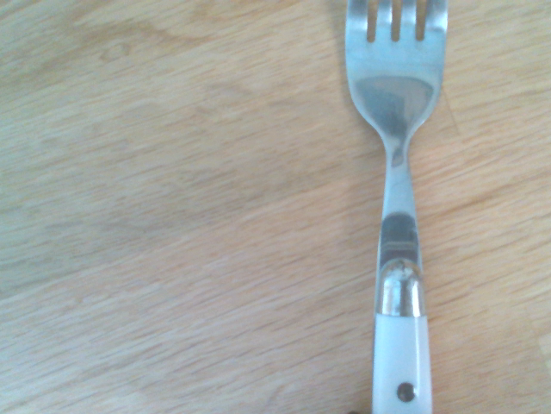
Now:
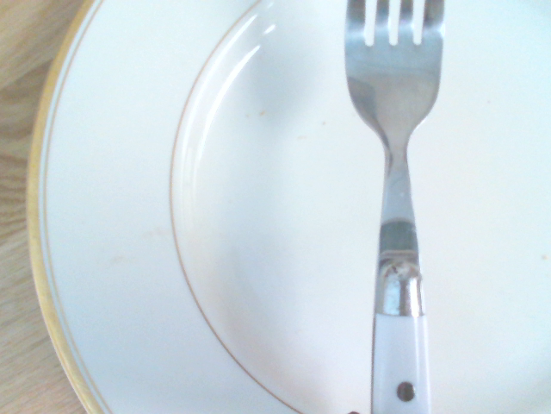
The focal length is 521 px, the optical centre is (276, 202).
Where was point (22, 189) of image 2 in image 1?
out of view
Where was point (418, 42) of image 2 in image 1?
moved
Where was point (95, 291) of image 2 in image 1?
out of view
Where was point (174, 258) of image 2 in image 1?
out of view
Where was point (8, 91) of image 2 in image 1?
out of view
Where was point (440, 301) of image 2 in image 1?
out of view
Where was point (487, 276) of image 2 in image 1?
out of view
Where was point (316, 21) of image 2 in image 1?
out of view
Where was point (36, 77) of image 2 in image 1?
out of view
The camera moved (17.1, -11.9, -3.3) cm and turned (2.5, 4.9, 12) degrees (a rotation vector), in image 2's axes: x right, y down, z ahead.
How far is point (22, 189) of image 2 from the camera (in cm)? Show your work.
In image 1: out of view, so can't triangulate
Depth by eye ≈ 19.3 cm
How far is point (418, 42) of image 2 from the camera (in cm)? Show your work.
In image 1: it moved, so can't triangulate
Depth by eye ≈ 14.8 cm
